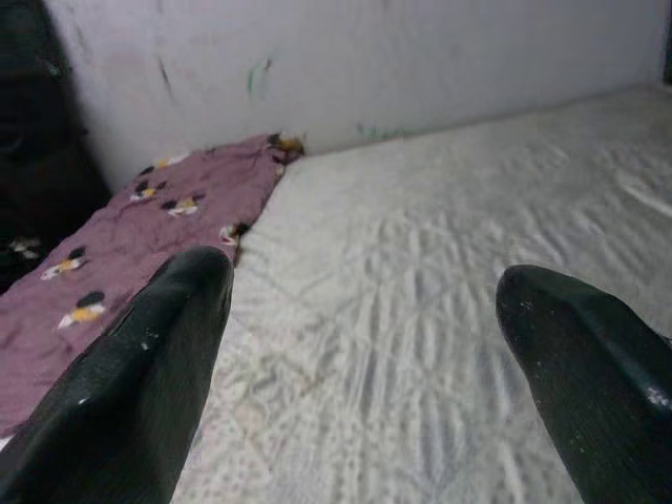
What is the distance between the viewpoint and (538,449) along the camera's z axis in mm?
400

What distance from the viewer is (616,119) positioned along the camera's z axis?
3.398 ft

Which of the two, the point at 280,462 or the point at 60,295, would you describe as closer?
the point at 280,462

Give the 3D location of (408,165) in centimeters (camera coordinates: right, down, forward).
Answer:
(19.2, -22.8, 113.0)

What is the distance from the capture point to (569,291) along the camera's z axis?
8.1 centimetres

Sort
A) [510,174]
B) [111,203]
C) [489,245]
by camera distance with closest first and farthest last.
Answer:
1. [489,245]
2. [510,174]
3. [111,203]

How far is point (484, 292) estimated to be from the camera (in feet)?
2.020

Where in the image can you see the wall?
(368, 63)

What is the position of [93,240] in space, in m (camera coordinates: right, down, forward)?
(-0.659, -0.029, 1.159)

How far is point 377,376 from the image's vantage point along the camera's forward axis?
1.730 feet

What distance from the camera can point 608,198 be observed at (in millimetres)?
753

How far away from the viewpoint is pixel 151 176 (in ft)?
4.683

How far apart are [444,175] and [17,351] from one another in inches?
36.96

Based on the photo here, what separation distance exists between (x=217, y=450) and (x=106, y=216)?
40.68 inches

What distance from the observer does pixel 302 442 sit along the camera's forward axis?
471 millimetres

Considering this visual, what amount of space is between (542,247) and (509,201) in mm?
176

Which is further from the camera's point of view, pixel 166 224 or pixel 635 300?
pixel 166 224

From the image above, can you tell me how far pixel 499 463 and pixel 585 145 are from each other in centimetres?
82.5
